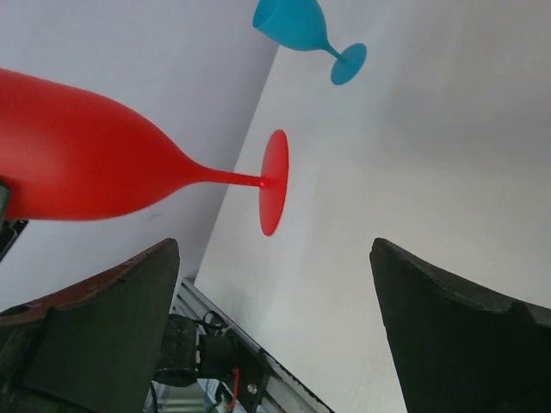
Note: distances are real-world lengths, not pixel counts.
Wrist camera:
straight-line distance the spot at [16, 312] to the spot at [448, 223]:
13.6 inches.
distance from the spot at [122, 53] to the spot at [98, 335]:
29.1 inches.
viewer distance to the spot at [448, 223]:
13.1 inches.
depth reading for the spot at [122, 53]:
26.7 inches.
the spot at [16, 312] range from camera:
2.9 inches.
